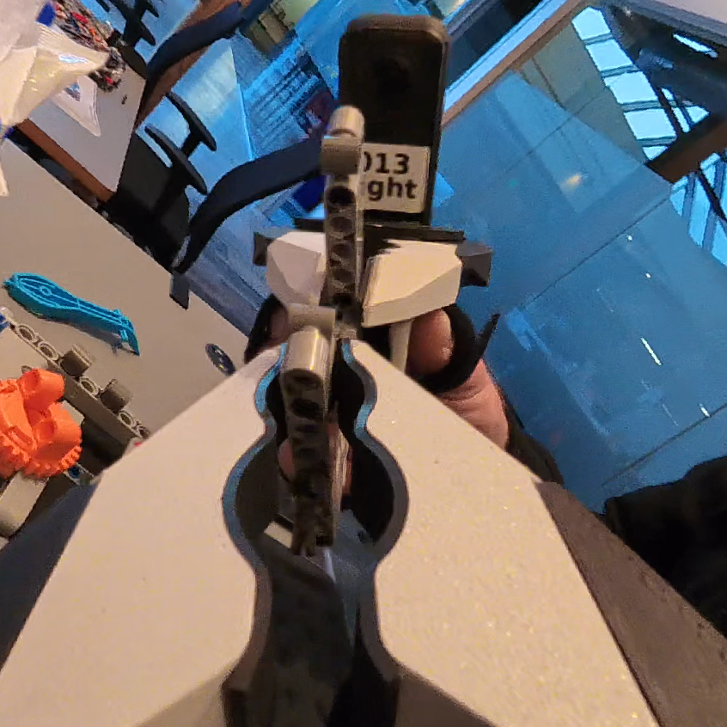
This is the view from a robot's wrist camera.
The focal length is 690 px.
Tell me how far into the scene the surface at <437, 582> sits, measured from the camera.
The depth is 8 centimetres.
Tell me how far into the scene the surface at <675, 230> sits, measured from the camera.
The depth is 288 centimetres.
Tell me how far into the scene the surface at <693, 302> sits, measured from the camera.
The depth is 262 centimetres.
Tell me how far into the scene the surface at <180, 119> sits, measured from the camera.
The depth is 419 centimetres.
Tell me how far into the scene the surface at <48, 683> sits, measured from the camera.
The depth is 6 centimetres.
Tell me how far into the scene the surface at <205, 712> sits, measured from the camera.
The depth is 6 centimetres.
